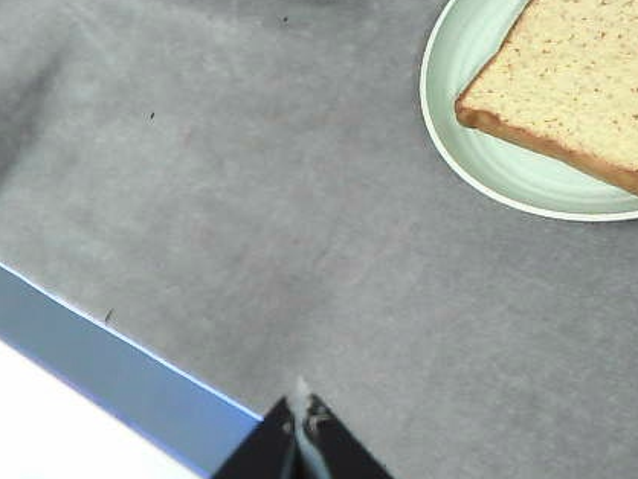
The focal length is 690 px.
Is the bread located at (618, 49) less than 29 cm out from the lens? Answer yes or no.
no
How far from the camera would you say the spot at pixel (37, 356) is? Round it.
The depth is 48 cm.
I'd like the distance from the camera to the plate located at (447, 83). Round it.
It's roughly 42 cm from the lens.
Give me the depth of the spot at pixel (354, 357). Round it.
Around 38 cm.
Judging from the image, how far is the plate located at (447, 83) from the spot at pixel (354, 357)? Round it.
Around 17 cm.
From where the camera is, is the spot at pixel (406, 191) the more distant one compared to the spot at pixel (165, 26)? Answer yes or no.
no
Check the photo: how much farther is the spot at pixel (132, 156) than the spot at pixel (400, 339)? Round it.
13 cm behind.
